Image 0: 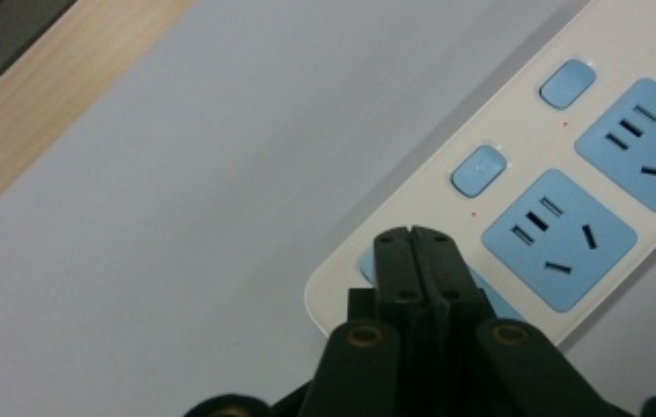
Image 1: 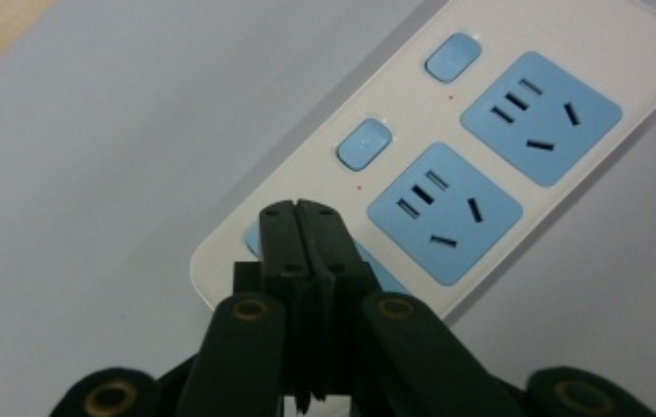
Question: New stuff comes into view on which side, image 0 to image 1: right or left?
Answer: right

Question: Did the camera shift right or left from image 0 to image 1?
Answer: right

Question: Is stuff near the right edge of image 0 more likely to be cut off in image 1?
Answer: no

